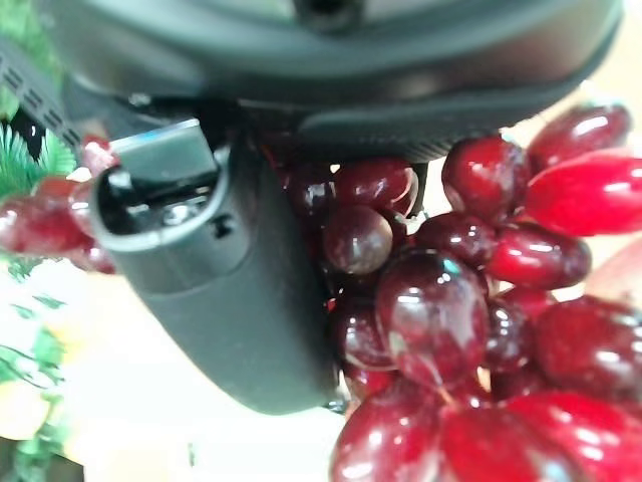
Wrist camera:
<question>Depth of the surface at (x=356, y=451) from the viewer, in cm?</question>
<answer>It's 6.9 cm away.</answer>
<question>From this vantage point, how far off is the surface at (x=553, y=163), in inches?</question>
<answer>About 3.2 in from the camera.</answer>
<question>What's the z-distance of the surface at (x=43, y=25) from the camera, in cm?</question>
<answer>4.4 cm from the camera.</answer>
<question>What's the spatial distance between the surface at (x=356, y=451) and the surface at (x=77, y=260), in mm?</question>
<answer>Around 99 mm, point to point.</answer>
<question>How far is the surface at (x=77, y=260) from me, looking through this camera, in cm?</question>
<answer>I'd say 9.6 cm.</answer>
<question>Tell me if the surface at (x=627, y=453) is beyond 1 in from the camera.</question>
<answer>Yes.</answer>
